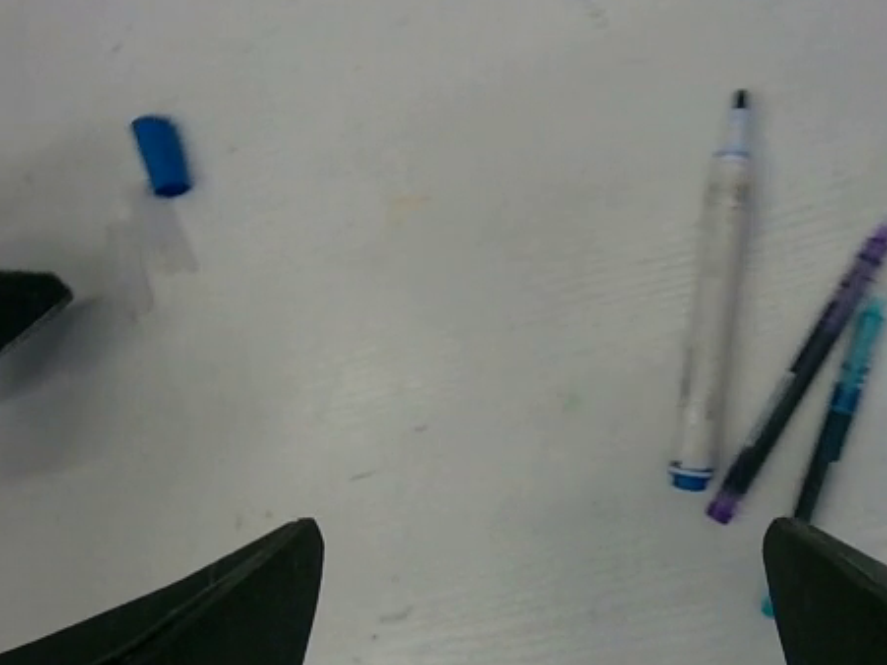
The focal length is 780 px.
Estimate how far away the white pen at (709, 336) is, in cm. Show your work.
Real span ≈ 13.9 cm
Opposite edges: (690, 491), (740, 90)
Span in pixels = √((740 - 690)² + (491 - 90)²) = 404 px
Depth = focal length · real span / span in pixels = 780 · 13.9 / 404 = 26.8 cm
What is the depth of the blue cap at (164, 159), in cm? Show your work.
Real span ≈ 3.3 cm
Opposite edges: (151, 117), (176, 196)
Span in pixels = √((176 - 151)² + (196 - 117)²) = 83 px
Depth = focal length · real span / span in pixels = 780 · 3.3 / 83 = 31.0 cm
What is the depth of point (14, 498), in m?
0.362
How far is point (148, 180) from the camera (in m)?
0.335
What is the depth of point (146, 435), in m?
0.341
